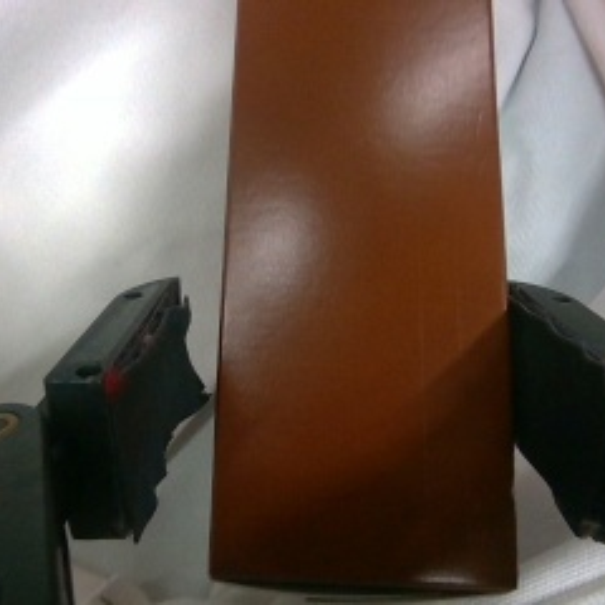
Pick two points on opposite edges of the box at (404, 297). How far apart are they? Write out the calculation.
Real span ≈ 4.3 cm
Edge pixels: (225, 297), (507, 297)
Apparent span = 507 − 225 = 282 px
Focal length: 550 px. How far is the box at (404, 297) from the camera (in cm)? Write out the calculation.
Depth = focal length × real span / apparent span = 550 × 4.3 / 282 = 8.4 cm
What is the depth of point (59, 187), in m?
0.15
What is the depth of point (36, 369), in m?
0.15
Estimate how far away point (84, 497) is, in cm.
7.4
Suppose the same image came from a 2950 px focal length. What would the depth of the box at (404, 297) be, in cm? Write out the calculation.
Depth = focal length × real span / apparent span = 2950 × 4.3 / 282 = 45.0 cm
